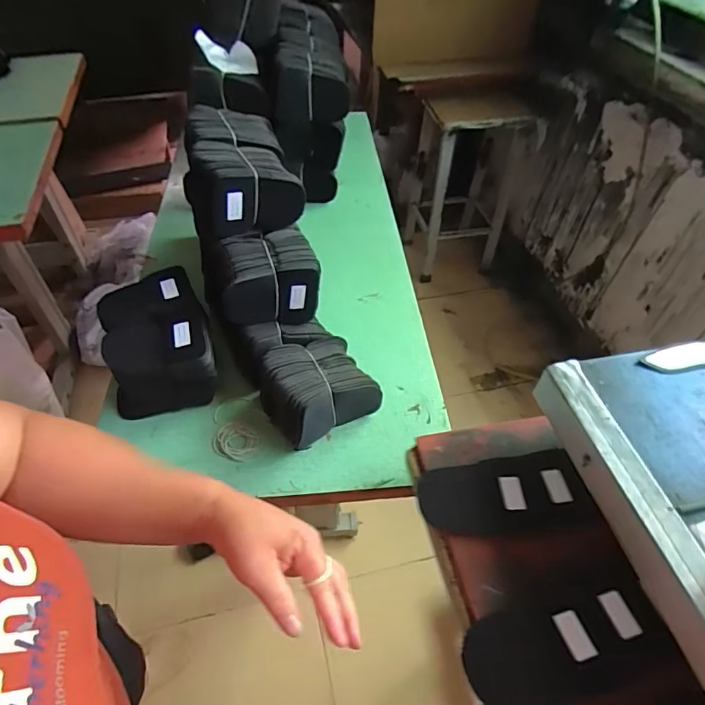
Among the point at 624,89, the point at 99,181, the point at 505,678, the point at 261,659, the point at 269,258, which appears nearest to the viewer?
the point at 505,678

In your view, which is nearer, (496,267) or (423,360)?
(423,360)

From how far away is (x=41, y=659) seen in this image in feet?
0.81

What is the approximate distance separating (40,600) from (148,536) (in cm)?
13.5

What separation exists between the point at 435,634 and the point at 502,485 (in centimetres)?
80.7

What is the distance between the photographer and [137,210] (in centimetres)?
206.8

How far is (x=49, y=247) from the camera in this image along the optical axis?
1.73m

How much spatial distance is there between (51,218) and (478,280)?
1.66 meters

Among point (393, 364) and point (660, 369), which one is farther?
point (393, 364)

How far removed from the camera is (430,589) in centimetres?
121.3

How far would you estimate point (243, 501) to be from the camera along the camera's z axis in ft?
1.27

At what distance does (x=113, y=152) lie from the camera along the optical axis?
2440mm

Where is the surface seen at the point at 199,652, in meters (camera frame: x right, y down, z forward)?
(-0.375, 0.732, 1.123)

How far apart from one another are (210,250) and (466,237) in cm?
146.4

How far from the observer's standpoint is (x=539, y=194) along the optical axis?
1.83 metres

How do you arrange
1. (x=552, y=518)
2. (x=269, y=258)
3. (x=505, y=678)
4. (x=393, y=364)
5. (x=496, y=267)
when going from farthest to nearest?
(x=496, y=267)
(x=393, y=364)
(x=269, y=258)
(x=552, y=518)
(x=505, y=678)

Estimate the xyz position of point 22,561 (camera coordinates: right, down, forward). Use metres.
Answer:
(-0.189, 0.119, 0.261)

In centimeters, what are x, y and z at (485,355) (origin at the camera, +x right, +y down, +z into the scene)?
(48.3, 1.3, 174.5)

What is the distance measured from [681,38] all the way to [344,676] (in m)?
1.79

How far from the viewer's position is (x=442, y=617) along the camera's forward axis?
1172 millimetres

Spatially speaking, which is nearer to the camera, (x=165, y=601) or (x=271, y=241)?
(x=271, y=241)

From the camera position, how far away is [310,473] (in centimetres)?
65.1

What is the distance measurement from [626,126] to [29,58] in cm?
175.6
